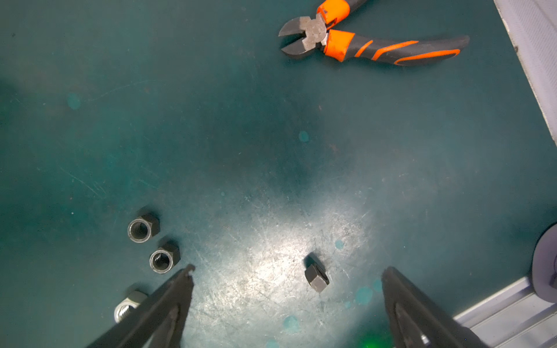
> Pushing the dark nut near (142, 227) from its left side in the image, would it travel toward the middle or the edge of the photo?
the middle
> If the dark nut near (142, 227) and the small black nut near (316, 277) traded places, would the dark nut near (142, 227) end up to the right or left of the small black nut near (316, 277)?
right
